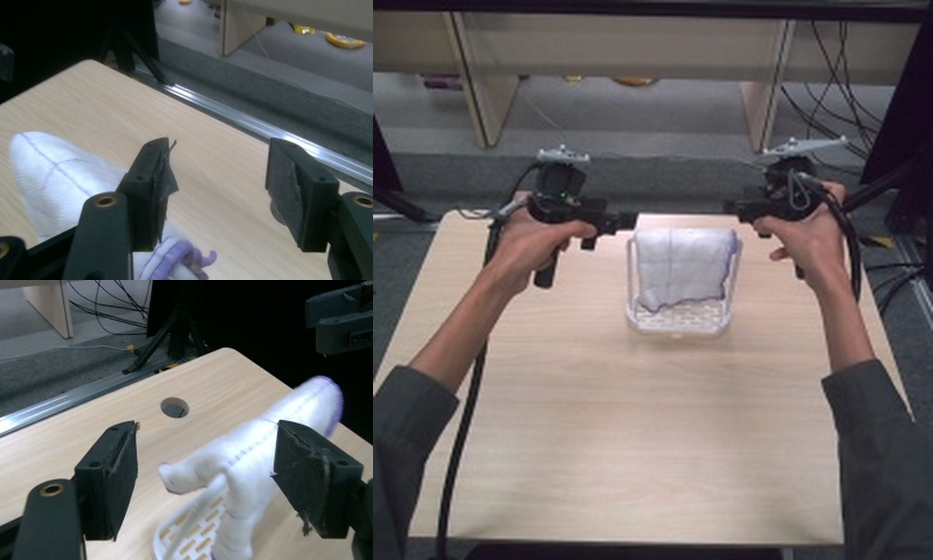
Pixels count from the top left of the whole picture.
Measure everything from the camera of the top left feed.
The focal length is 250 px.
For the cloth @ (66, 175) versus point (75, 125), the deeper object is point (75, 125).
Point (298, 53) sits 173 cm from the camera.
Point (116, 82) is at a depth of 55 cm.
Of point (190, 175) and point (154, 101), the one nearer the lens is point (190, 175).
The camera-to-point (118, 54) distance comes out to 157 cm.
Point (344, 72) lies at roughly 156 cm from the camera.
